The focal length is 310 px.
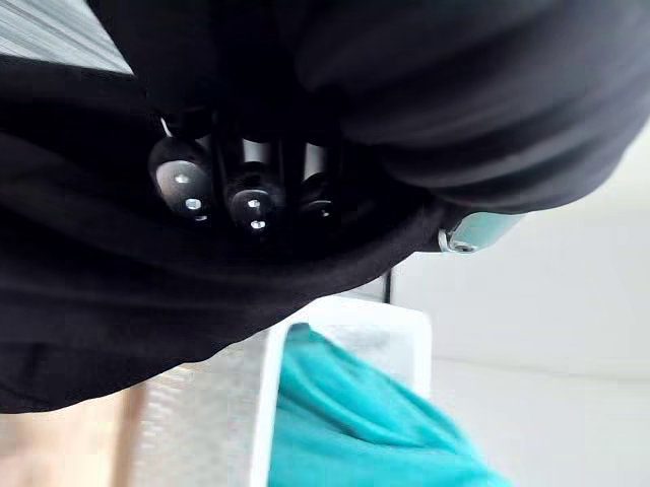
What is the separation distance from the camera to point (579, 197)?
0.230 ft

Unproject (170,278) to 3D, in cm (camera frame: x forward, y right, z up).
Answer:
(8.0, -4.3, -0.7)

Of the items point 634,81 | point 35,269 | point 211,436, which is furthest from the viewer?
point 211,436

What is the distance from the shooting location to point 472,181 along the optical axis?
6.5 cm

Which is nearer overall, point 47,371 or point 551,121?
point 551,121

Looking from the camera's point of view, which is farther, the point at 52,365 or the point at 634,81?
the point at 52,365

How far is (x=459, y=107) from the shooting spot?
0.051 meters

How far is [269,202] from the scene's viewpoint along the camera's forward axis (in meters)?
0.080

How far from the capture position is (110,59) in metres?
0.571

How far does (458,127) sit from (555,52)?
0.052 feet

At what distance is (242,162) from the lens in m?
0.080

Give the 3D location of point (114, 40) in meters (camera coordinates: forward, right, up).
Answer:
(0.059, -0.042, 0.041)

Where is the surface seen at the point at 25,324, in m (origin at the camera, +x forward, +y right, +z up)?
(0.077, -0.078, -0.018)

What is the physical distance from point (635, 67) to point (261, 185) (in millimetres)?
73

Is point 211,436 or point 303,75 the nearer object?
point 303,75

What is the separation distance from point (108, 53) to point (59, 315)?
0.710 meters

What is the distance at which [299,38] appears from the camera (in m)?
0.055

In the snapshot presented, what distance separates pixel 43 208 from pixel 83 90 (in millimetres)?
33

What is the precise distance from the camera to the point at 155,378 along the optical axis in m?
0.184

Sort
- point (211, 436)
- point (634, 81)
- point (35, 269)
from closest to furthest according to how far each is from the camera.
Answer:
point (634, 81)
point (35, 269)
point (211, 436)

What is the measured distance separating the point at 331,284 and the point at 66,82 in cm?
8.8

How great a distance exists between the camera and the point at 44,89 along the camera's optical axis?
0.269ft
